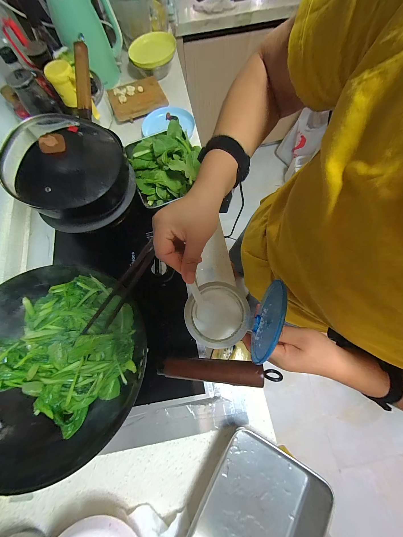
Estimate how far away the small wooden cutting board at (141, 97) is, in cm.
69.3
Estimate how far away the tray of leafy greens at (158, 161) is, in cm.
55.4
